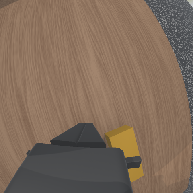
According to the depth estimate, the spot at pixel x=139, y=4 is 18.6 cm from the camera.
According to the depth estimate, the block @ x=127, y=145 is 12.5 cm from the camera.
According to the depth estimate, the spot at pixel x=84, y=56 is 14.6 cm from the camera.
